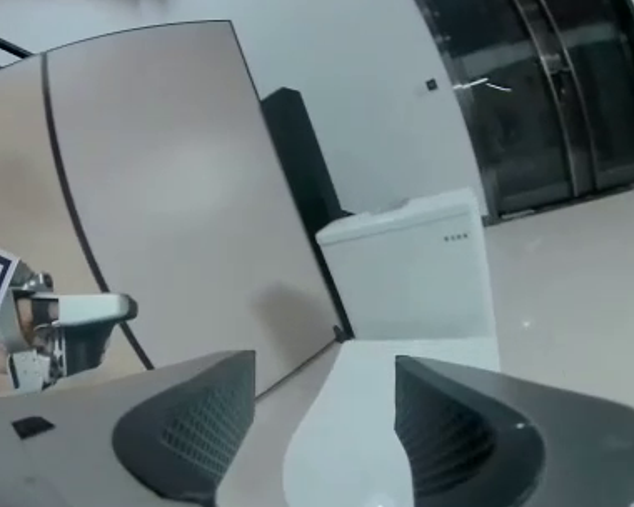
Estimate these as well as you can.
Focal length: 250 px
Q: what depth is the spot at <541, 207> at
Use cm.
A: 180.8 cm.
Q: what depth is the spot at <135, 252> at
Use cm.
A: 83.7 cm.
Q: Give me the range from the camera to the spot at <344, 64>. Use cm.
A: 199.1 cm.
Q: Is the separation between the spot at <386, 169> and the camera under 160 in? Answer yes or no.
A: Yes.
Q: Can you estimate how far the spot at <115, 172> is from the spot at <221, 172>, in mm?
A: 420 mm.
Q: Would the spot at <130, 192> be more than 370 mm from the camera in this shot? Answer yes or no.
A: Yes.
